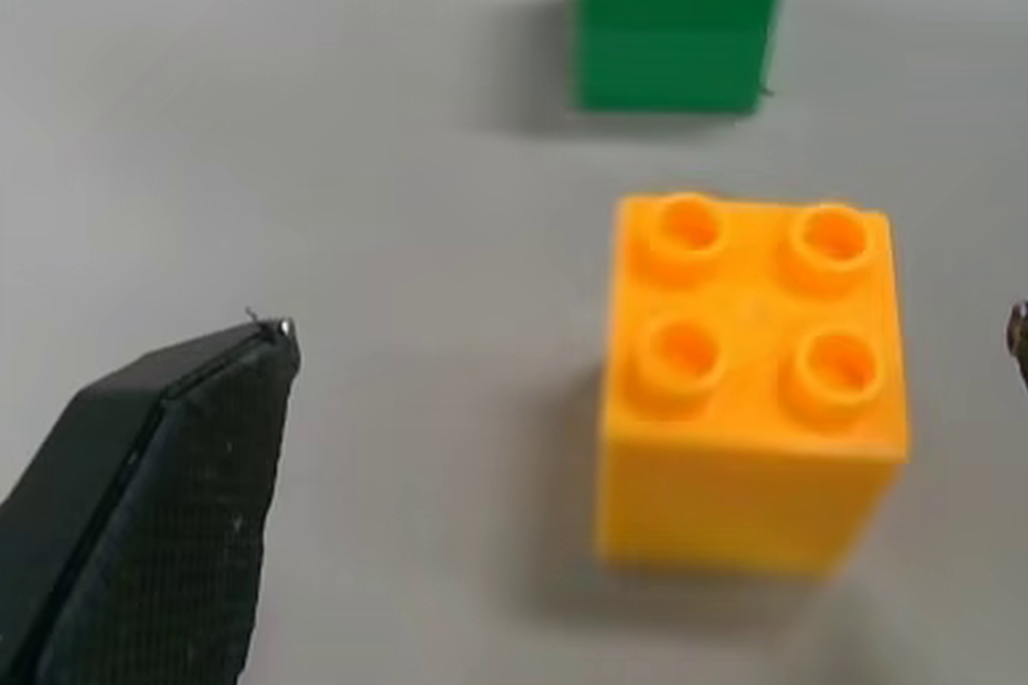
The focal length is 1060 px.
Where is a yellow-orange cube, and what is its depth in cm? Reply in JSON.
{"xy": [757, 398], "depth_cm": 10.7}
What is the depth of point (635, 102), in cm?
17.3
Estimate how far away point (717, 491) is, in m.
0.112
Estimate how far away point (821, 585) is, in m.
0.125
